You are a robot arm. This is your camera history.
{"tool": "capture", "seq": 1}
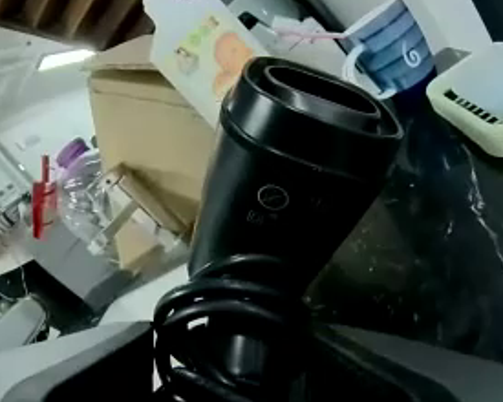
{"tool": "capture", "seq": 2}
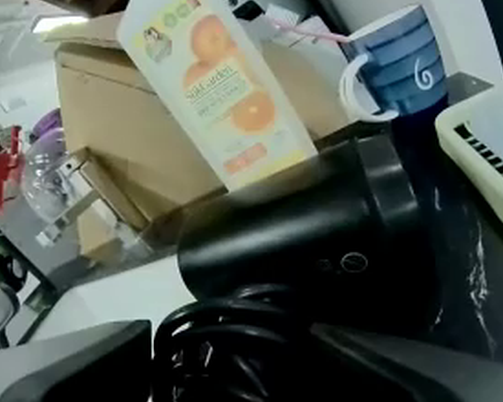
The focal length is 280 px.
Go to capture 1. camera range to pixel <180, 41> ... 24.4 cm
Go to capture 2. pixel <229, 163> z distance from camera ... 25.4 cm
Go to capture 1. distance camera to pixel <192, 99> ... 27.2 cm
